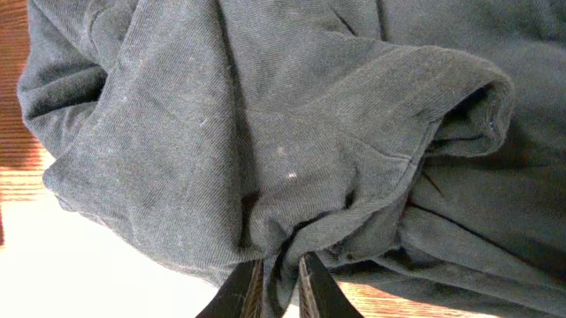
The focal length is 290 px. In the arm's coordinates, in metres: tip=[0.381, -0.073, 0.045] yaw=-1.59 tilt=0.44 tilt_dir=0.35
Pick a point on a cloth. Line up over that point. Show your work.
Cloth: at (271, 131)
Where the gripper would land: (279, 260)
Error right in the picture ≈ -0.005 m
Error up in the picture ≈ 0.043 m
Picture right, in the arm's axes = (cos(yaw), sin(yaw)) = (cos(-1.59), sin(-1.59)) = (-0.019, -1.000)
Picture up, in the arm's axes = (-sin(yaw), cos(yaw)) = (1.000, -0.019)
Move = error right * picture right + error up * picture up = -0.005 * (-0.019, -1.000) + 0.043 * (1.000, -0.019) = (0.043, 0.004) m
New position = tip + move = (0.381, -0.073) + (0.043, 0.004) = (0.424, -0.069) m
Distance to move = sqrt(0.043^2 + 0.004^2) = 0.043 m
Lined up to begin with (within 0.02 m)? 0.043 >= 0.02, so no
